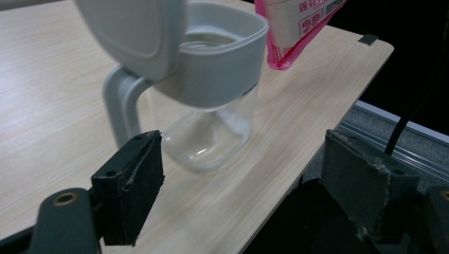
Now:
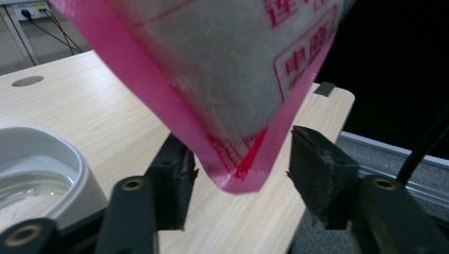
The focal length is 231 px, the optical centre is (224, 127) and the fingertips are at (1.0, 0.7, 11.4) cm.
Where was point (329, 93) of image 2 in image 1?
[372, 43]
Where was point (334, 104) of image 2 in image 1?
[374, 52]
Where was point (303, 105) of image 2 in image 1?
[347, 49]
